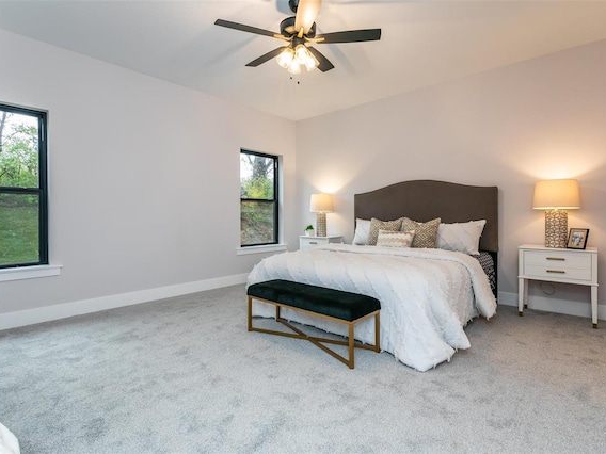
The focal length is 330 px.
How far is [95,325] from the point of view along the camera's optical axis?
125 inches

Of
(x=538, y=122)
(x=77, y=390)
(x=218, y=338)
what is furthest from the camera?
(x=538, y=122)

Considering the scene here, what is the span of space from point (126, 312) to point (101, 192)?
4.41ft

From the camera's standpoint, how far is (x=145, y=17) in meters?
2.87

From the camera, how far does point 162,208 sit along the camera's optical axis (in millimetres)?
4242

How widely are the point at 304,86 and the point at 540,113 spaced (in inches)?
108

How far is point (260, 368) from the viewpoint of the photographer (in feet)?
7.36

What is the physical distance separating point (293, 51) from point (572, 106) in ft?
9.51

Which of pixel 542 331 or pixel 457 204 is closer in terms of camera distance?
pixel 542 331

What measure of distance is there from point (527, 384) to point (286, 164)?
466cm

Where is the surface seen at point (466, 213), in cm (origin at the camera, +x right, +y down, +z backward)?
(195, -16, -389)

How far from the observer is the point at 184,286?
4427 millimetres

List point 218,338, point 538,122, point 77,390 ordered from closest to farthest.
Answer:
point 77,390 → point 218,338 → point 538,122

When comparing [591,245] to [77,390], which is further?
[591,245]

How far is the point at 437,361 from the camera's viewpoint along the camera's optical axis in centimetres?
217

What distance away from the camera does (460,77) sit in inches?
158

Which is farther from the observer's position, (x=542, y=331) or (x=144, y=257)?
(x=144, y=257)

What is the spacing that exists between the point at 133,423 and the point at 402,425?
4.35 feet

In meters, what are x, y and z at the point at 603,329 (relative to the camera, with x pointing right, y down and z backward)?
(2.67, 0.91, -2.87)

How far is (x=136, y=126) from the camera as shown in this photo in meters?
3.98

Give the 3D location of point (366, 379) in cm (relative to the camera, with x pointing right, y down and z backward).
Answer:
(40, 96, -206)

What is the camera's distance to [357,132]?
5075mm

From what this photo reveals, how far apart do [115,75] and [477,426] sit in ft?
14.9
